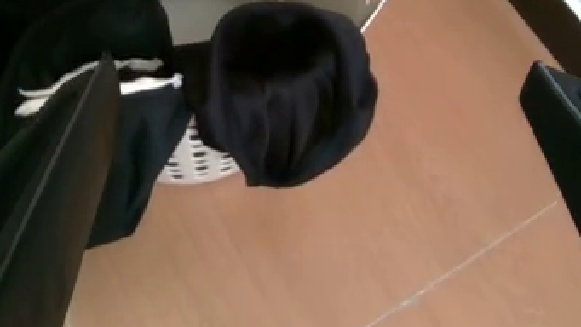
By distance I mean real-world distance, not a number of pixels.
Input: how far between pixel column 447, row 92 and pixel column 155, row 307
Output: 52.6 centimeters
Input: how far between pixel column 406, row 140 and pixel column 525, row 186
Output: 18.7 centimeters
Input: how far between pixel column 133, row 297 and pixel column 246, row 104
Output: 39.4 centimeters
